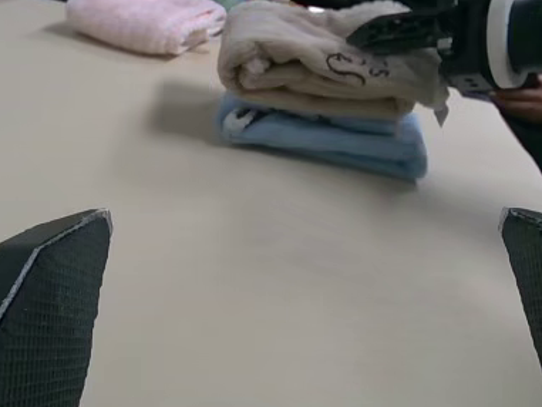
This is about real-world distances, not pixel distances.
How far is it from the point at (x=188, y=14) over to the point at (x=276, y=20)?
Roughly 206 mm.
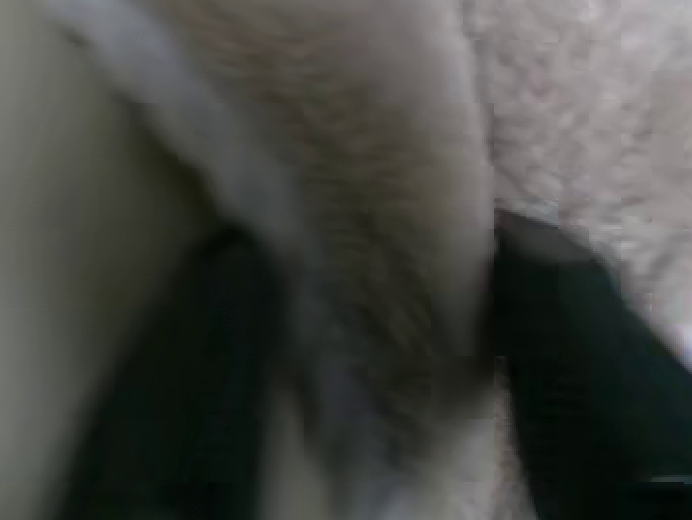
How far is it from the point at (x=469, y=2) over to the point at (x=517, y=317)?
Roughly 39 mm.
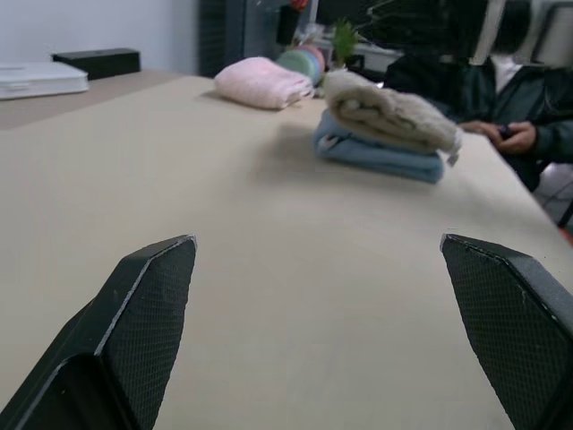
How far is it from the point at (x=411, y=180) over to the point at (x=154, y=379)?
Roughly 386 mm.
